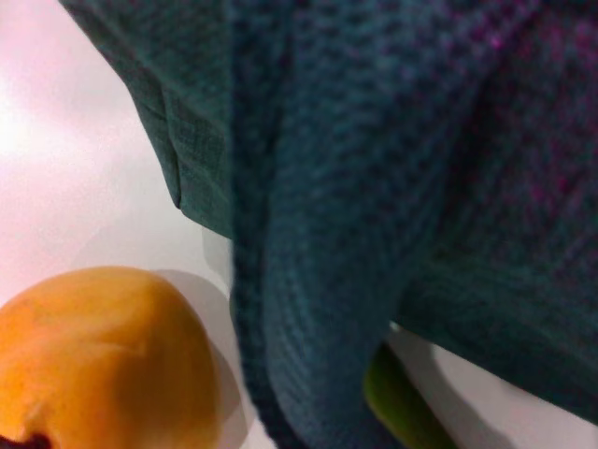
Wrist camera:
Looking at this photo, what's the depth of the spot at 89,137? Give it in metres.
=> Roughly 0.241 m.
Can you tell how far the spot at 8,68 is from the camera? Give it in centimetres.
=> Roughly 24.6 cm.
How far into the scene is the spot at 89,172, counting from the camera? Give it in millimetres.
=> Roughly 237 mm.
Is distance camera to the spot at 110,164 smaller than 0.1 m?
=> Nope.
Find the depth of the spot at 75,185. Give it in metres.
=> Roughly 0.236 m.
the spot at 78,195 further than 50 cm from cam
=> Nope.
